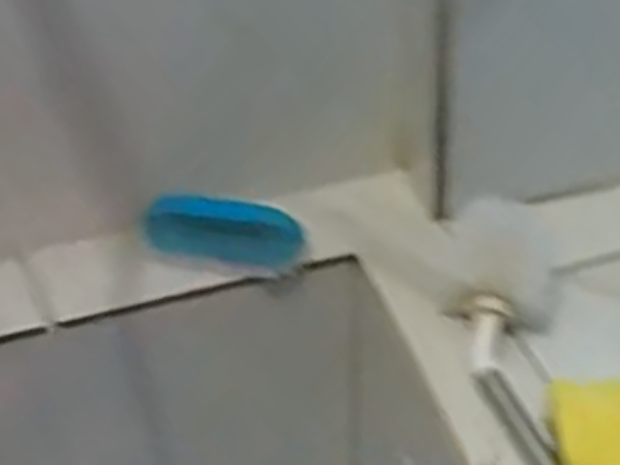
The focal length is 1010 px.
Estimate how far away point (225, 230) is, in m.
0.741
